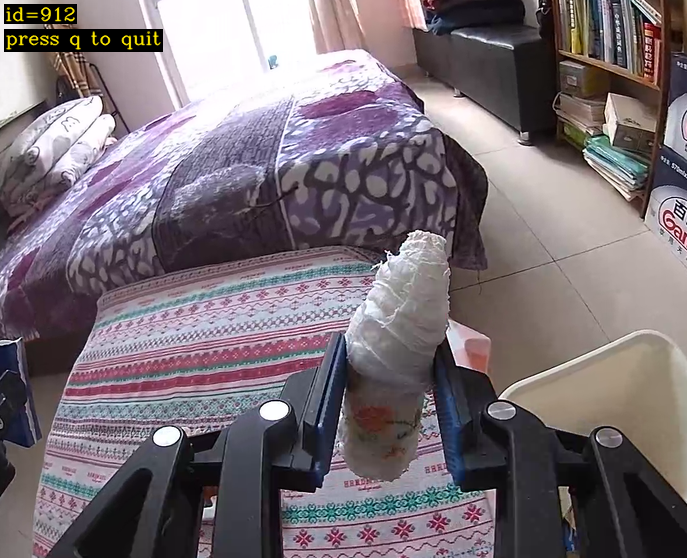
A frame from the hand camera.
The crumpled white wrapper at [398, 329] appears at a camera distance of 103mm.
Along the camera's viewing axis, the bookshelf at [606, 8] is 555mm out.
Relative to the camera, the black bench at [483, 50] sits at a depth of 1071mm.
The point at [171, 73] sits 2126mm from the camera.
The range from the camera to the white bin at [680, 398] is 232mm.
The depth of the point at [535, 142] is 1103mm.
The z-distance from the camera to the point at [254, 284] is 504mm.
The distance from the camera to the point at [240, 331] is 437mm.
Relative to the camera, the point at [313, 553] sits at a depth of 236mm.
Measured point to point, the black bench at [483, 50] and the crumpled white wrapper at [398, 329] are 1391mm apart.
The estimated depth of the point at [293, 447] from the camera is 73mm.
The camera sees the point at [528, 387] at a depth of 291mm.
